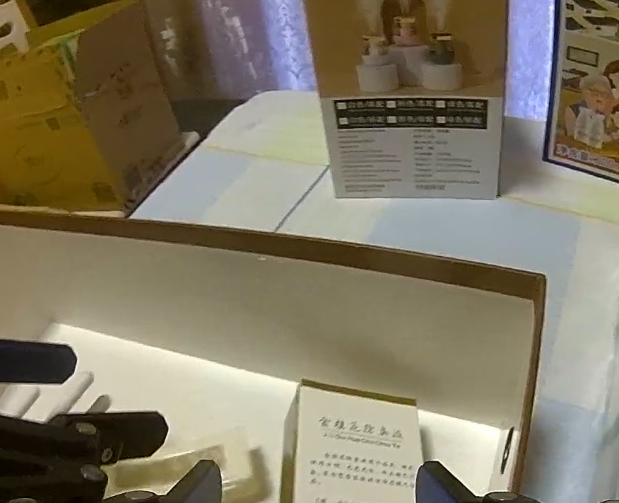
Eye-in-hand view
**What is the depth value of the spot at (x=356, y=90)? No need to be exact.**
36 centimetres

**the carton @ (x=356, y=493) further from lens than the box @ (x=250, y=242)
Write 1 for yes and 0 for no.**
0

**Say the depth of the spot at (x=66, y=184). No need to be exact.**
108 centimetres

**nearer the camera? the spot at (x=234, y=317) or the spot at (x=379, y=472)**
the spot at (x=379, y=472)

**Roughly how much farther back than the spot at (x=410, y=272) is the spot at (x=15, y=391)? No need to be exact.**
13 centimetres

**Please report the distance between the lens and the spot at (x=484, y=228). No need to be exact.**
38 centimetres

